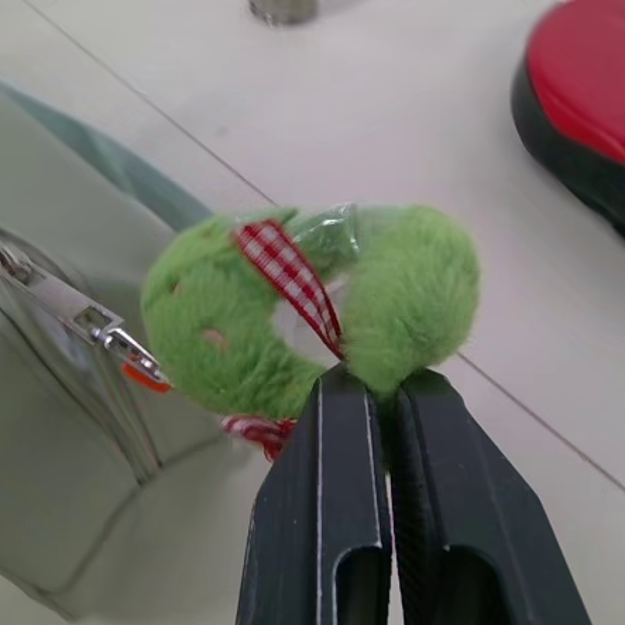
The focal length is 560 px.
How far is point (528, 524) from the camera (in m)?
0.062
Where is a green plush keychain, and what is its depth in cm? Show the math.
Pixel: (217, 285)
Opposite edges: (144, 316), (474, 310)
Size in pixels = √((474 - 144)² + (316 - 310)²) = 330 px
Actual size ≈ 6.4 cm
Depth = focal length × actual size / size in pixels = 560 × 6.4 / 330 = 10.9 cm
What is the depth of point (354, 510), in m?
0.062
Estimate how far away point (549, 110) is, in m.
0.361
